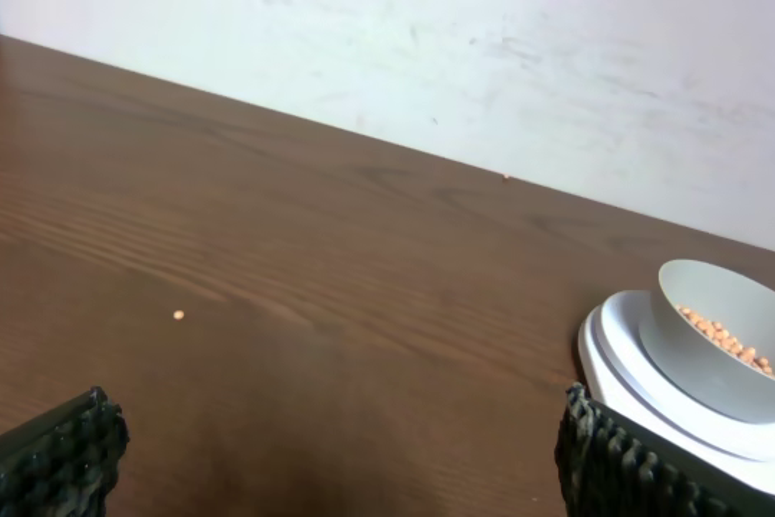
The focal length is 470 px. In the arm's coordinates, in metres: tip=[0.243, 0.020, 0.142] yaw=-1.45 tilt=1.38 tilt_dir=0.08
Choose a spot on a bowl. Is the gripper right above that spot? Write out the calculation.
Bowl: at (758, 399)
Where the gripper would land: below the picture
Gap right in the picture ≈ 0.259 m
Gap up in the picture ≈ 0.108 m
Picture right, in the arm's axes = (cos(yaw), sin(yaw)) = (cos(-1.45), sin(-1.45)) = (0.121, -0.993)
Picture up, in the arm's axes = (-sin(yaw), cos(yaw)) = (0.993, 0.121)
Move = gap right · picture right + gap up · picture up = 0.259 · (0.121, -0.993) + 0.108 · (0.993, 0.121) = (0.139, -0.244) m
Goal = tip + move = (0.243, 0.020) + (0.139, -0.244) = (0.382, -0.224) m
Length of the move = √(0.139² + (-0.244)²) = 0.281 m
Lined up (within 0.02 m)? 0.281 ≥ 0.02, so no
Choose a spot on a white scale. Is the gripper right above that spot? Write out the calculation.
White scale: at (751, 450)
Where the gripper would land: below the picture
Gap right in the picture ≈ 0.277 m
Gap up in the picture ≈ 0.099 m
Picture right, in the arm's axes = (cos(yaw), sin(yaw)) = (cos(-1.45), sin(-1.45)) = (0.121, -0.993)
Picture up, in the arm's axes = (-sin(yaw), cos(yaw)) = (0.993, 0.121)
Move = gap right · picture right + gap up · picture up = 0.277 · (0.121, -0.993) + 0.099 · (0.993, 0.121) = (0.132, -0.263) m
Goal = tip + move = (0.243, 0.020) + (0.132, -0.263) = (0.375, -0.243) m
Length of the move = √(0.132² + (-0.263)²) = 0.294 m
Lined up (within 0.02 m)? 0.294 ≥ 0.02, so no
